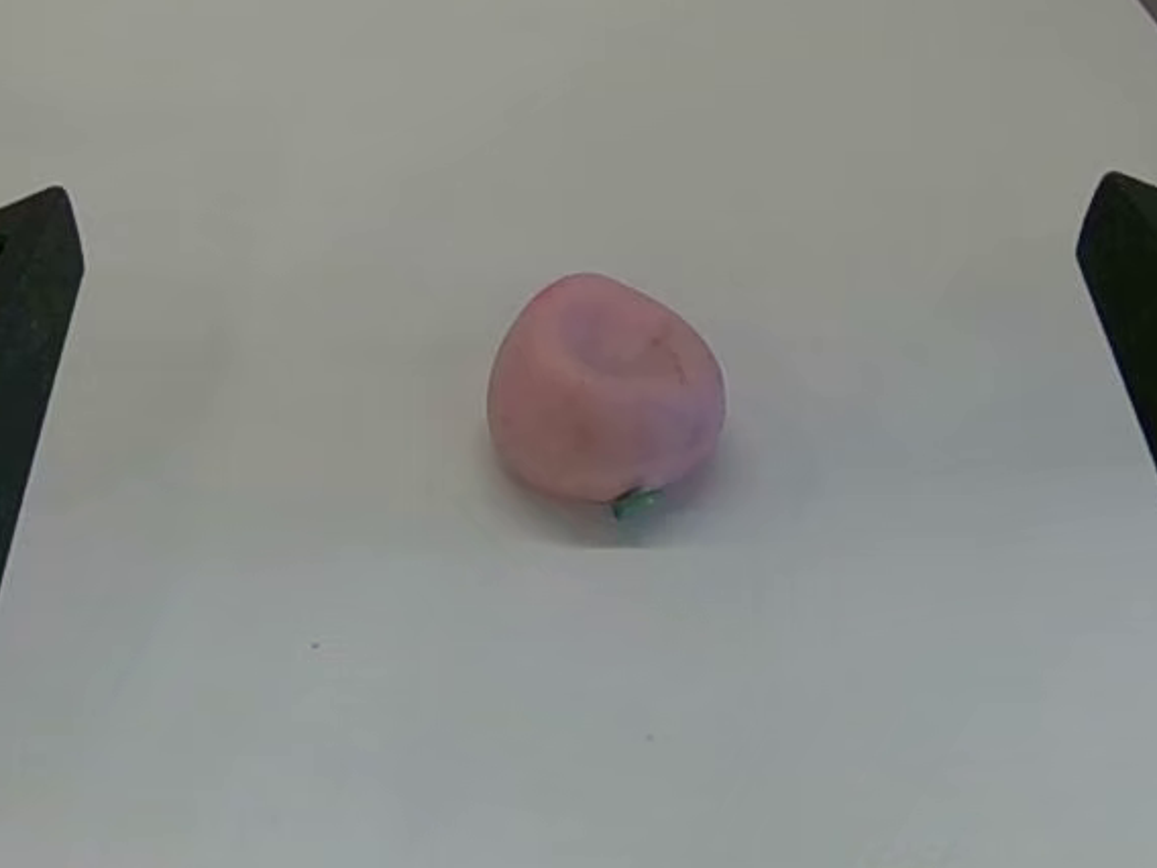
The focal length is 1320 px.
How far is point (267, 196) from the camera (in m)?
0.463
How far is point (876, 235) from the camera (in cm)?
43.6
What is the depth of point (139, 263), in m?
0.435
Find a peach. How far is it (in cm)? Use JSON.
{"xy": [603, 369], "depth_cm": 31.9}
